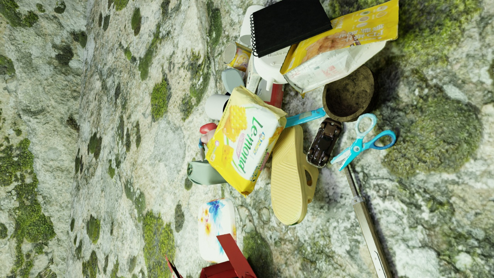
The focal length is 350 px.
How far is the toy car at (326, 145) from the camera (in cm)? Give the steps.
Edge pixels: (334, 120), (313, 165)
Physical size ~ 10.9 cm
Size in pixels = sqrt((334 - 313)**2 + (165 - 120)**2) = 50 px
Depth = focal length * physical size / size in pixels = 350 * 10.9 / 50 = 76.3 cm
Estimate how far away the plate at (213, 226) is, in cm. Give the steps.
Edge pixels: (217, 199), (217, 263)
Physical size ~ 19.3 cm
Size in pixels = 263 - 199 = 64 px
Depth = focal length * physical size / size in pixels = 350 * 19.3 / 64 = 105.5 cm
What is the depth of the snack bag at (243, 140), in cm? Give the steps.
Edge pixels: (280, 108), (232, 187)
Physical size ~ 22.5 cm
Size in pixels = sqrt((280 - 232)**2 + (187 - 108)**2) = 92 px
Depth = focal length * physical size / size in pixels = 350 * 22.5 / 92 = 85.6 cm
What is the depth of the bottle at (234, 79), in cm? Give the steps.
Edge pixels: (230, 68), (230, 94)
Physical size ~ 7.4 cm
Size in pixels = 94 - 68 = 26 px
Depth = focal length * physical size / size in pixels = 350 * 7.4 / 26 = 99.6 cm
